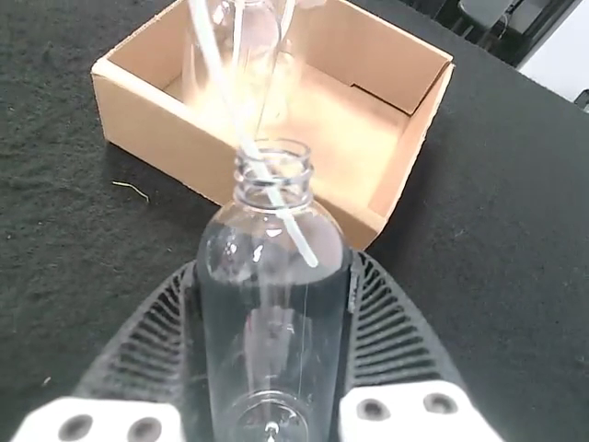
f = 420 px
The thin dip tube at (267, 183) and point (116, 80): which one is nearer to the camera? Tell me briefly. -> Looks like the thin dip tube at (267, 183).
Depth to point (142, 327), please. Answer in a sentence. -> It's about 9.9 centimeters away.
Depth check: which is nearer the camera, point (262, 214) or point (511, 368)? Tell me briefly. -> Point (262, 214), it seems.
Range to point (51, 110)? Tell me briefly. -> 23.7 centimeters from the camera.
